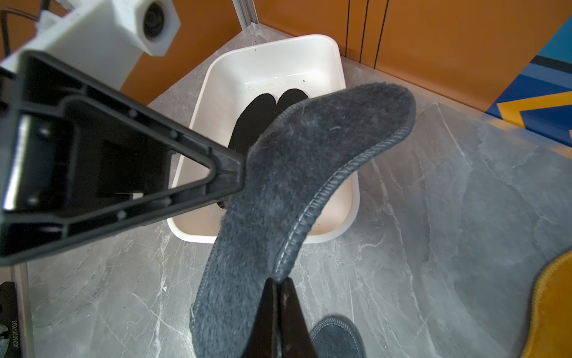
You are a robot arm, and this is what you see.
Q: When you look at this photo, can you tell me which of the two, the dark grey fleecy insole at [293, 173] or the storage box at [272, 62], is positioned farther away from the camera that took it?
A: the storage box
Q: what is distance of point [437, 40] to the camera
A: around 31.7cm
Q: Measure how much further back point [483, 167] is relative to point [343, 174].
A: around 18.0cm
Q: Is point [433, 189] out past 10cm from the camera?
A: yes
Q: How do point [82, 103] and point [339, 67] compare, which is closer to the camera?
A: point [82, 103]
